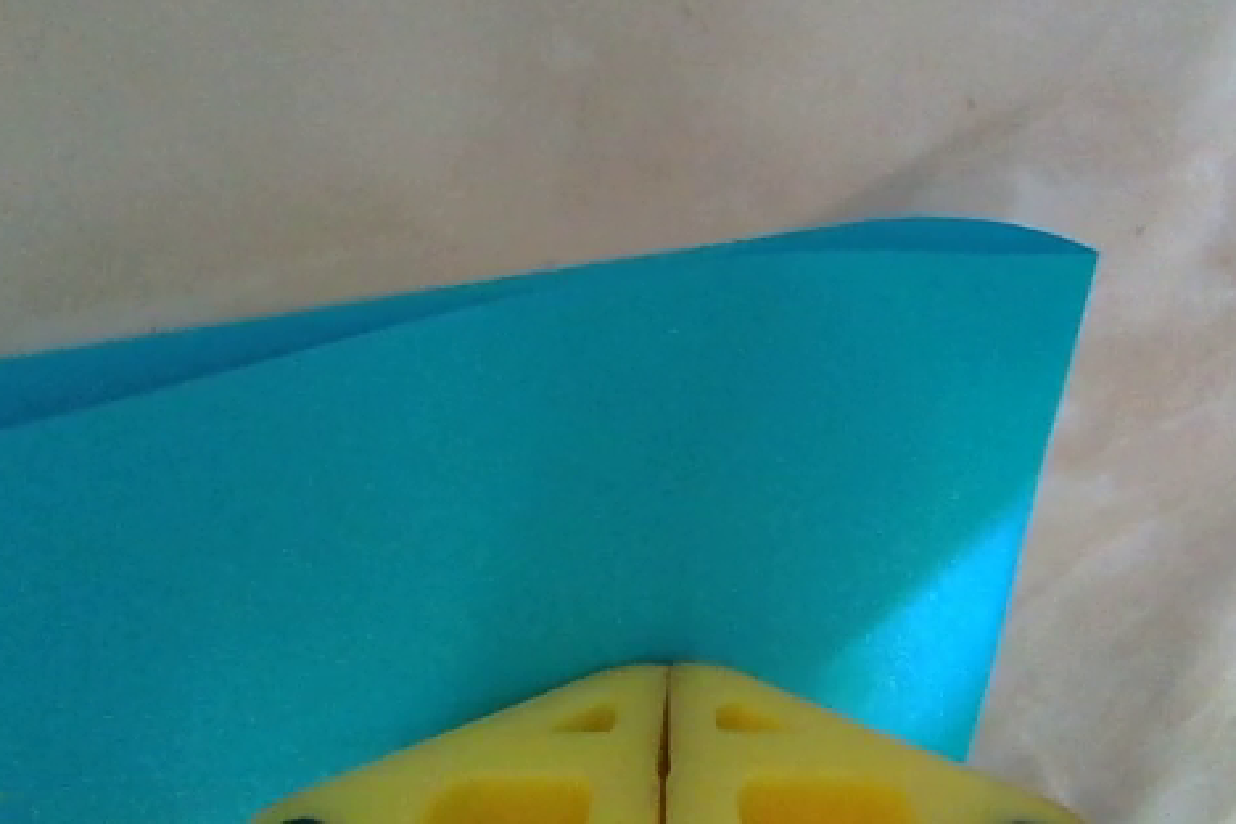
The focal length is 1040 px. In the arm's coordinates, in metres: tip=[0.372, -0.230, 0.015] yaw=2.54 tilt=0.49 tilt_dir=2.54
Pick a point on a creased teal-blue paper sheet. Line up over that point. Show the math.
Creased teal-blue paper sheet: at (159, 579)
Going straight down, the gripper lands at: (663, 713)
Offset right in the image ≈ -0.036 m
Offset up in the image ≈ 0.030 m
Image right, in the arm's axes = (cos(yaw), sin(yaw)) = (cos(2.54), sin(2.54)) = (-0.824, 0.566)
Image up, in the arm's axes = (-sin(yaw), cos(yaw)) = (-0.566, -0.824)
Move = offset right * image right + offset up * image up = -0.036 * (-0.824, 0.566) + 0.030 * (-0.566, -0.824) = (0.013, -0.045) m
Target = tip + move = (0.372, -0.230) + (0.013, -0.045) = (0.385, -0.275) m
Length of the move = sqrt(0.013^2 + (-0.045)^2) = 0.047 m
Lined up before the move (within 0.02 m)? 0.047 >= 0.02, so no
